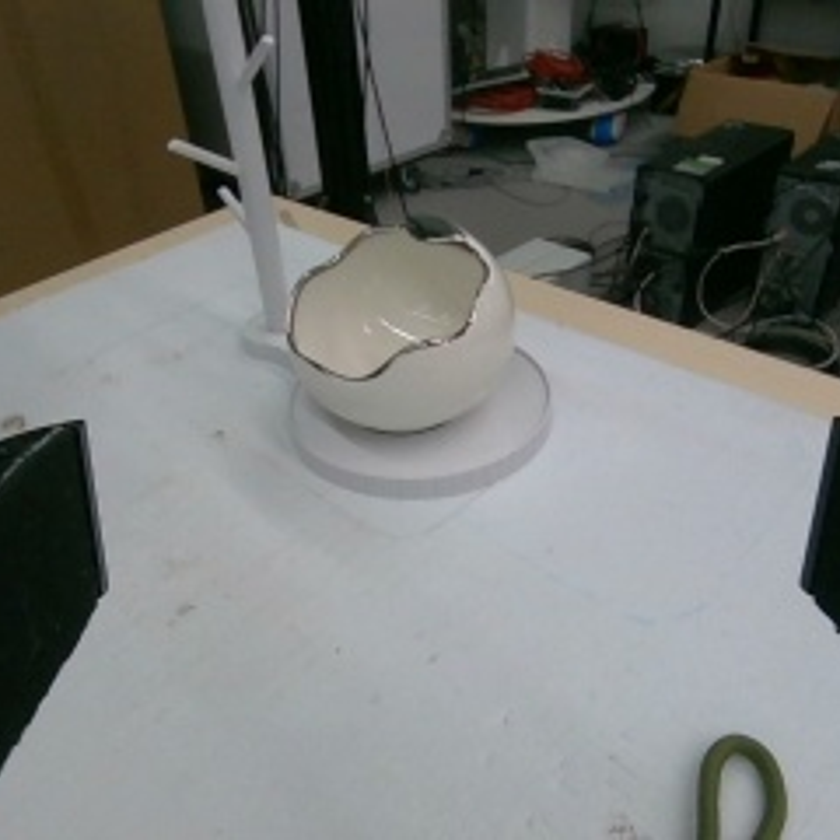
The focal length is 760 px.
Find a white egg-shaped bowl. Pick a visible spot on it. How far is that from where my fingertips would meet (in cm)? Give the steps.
Where the fingertips would meet: pixel (430, 463), depth ≈ 11.2 cm
White egg-shaped bowl: pixel (404, 306), depth ≈ 48.7 cm
Ahead = object depth − fingertip depth = 48.7 − 11.2 = 37.5 cm
Right of the fingertips ≈ 1.3 cm
Down from the fingertips ≈ -7.9 cm
Straight-line distance = √(ahead² + right² + down²) = √(37.5² + 1.3² + (-7.9)²) = 38.3 cm
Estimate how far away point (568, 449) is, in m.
0.449
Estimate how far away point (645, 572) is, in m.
0.371
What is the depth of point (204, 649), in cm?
36.0
